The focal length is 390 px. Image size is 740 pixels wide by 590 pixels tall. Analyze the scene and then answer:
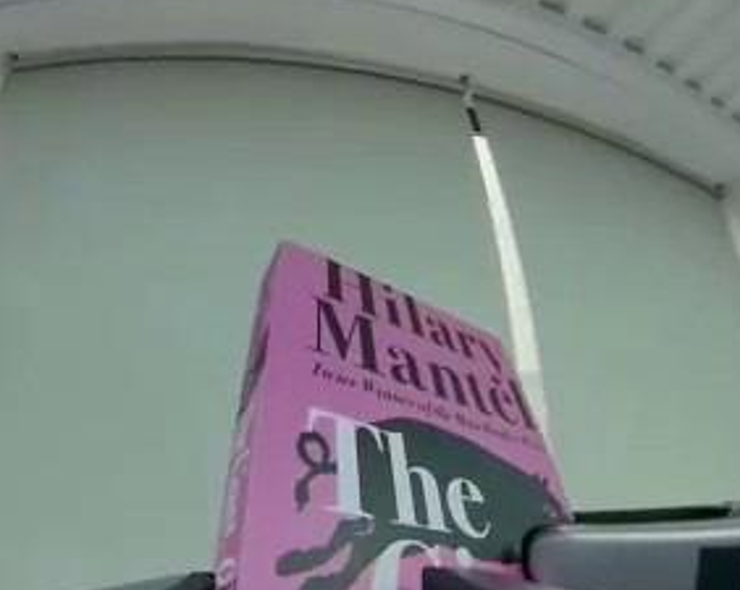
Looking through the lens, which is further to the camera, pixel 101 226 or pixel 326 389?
pixel 101 226

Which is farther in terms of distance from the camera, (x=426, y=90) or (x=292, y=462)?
(x=426, y=90)

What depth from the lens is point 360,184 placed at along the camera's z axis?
1191mm

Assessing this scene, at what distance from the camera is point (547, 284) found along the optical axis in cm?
122.3

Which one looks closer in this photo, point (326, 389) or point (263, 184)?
point (326, 389)

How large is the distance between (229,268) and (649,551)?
974 millimetres

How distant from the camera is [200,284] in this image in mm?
915

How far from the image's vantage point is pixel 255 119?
1212 mm

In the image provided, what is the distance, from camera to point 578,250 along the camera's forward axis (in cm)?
135.3

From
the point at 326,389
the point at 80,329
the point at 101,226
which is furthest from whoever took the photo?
the point at 101,226

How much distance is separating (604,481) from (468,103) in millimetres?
1416

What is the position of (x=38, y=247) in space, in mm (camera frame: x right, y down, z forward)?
(-844, -163, 839)

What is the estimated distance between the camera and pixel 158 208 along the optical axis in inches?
38.58

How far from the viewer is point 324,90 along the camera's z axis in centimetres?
135.6

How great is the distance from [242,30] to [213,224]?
2.745 ft

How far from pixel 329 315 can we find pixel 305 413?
0.138 feet

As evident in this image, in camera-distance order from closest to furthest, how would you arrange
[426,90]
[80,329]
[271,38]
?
1. [80,329]
2. [271,38]
3. [426,90]

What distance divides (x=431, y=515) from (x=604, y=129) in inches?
88.51

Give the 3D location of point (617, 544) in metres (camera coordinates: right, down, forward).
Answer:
(0.084, 0.076, 0.104)

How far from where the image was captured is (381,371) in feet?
0.450

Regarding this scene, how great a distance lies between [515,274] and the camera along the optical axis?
3.946 feet

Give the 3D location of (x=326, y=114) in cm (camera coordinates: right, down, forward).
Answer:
(-13.2, -60.3, 130.0)

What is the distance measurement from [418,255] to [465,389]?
993 millimetres
